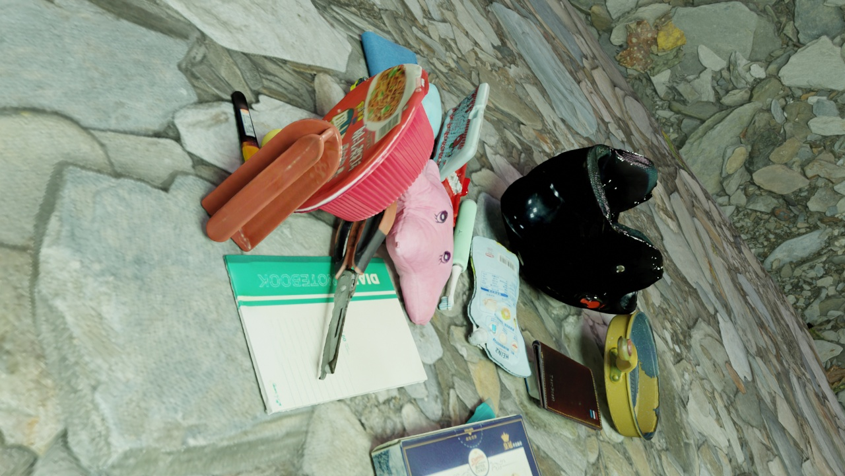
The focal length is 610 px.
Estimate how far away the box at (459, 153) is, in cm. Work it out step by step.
Edges: (484, 83), (454, 224)
Real span across the view ≈ 20.7 cm
Span in the image = sqrt((484 - 454)^2 + (224 - 83)^2) = 144 px
Distance from the camera = focal length * real span / span in the image = 610 * 20.7 / 144 = 87.7 cm
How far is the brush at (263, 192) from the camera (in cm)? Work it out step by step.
Edges: (209, 237), (335, 127)
Real span across the view ≈ 14.8 cm
Span in the image = sqrt((335 - 209)^2 + (237 - 127)^2) = 167 px
Distance from the camera = focal length * real span / span in the image = 610 * 14.8 / 167 = 54.1 cm
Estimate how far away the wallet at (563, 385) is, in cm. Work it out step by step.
Edges: (534, 341), (600, 429)
Real span across the view ≈ 14.9 cm
Span in the image = sqrt((600 - 534)^2 + (429 - 341)^2) = 110 px
Distance from the camera = focal length * real span / span in the image = 610 * 14.9 / 110 = 82.6 cm
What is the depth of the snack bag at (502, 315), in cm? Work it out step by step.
Edges: (487, 237), (501, 368)
Real span across the view ≈ 17.8 cm
Span in the image = sqrt((501 - 487)^2 + (368 - 237)^2) = 132 px
Distance from the camera = focal length * real span / span in the image = 610 * 17.8 / 132 = 82.3 cm
